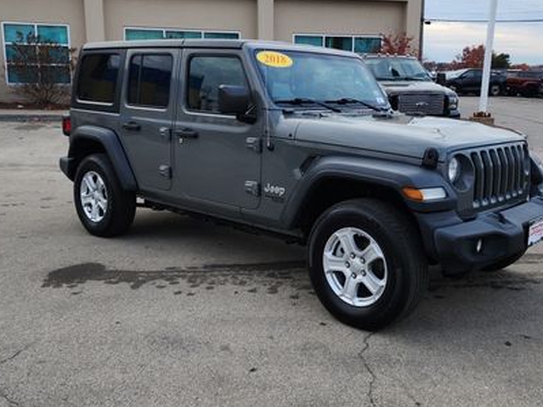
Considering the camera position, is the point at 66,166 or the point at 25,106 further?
the point at 25,106

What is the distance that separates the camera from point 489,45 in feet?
52.9

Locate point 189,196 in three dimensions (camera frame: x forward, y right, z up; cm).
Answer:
(540, -69, 6)

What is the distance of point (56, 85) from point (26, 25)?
2.07m

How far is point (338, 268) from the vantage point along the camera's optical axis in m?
4.18

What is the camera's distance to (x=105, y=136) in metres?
6.12

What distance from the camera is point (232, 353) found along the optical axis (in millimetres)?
3833

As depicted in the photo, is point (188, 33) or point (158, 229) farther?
point (188, 33)

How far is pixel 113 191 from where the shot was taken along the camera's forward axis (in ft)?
20.0

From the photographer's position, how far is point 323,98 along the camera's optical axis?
5.01 meters

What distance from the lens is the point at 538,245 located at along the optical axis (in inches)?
240

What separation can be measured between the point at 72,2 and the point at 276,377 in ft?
61.6

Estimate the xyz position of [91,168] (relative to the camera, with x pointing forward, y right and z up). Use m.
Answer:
(6.36, -1.79, 0.36)

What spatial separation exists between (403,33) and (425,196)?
19.1 metres

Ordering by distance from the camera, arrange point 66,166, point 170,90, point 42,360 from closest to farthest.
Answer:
point 42,360 < point 170,90 < point 66,166

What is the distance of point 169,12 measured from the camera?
66.6ft

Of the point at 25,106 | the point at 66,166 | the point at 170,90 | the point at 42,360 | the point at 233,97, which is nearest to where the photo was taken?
the point at 42,360

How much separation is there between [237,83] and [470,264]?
229 centimetres

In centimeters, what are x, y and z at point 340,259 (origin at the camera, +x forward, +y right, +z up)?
(419, 47, -38)

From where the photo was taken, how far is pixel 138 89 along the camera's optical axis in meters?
5.88

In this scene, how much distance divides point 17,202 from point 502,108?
2131cm

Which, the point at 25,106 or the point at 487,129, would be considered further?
the point at 25,106

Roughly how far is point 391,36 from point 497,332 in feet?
62.4
